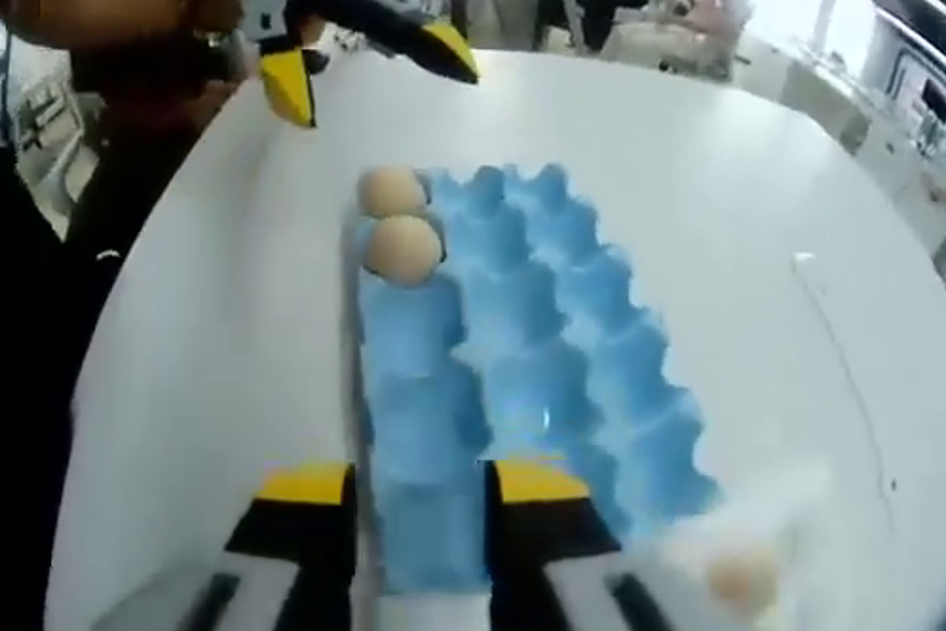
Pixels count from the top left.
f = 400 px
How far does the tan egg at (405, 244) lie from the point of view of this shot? 18.8 centimeters
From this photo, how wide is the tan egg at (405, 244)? 3.5 centimeters
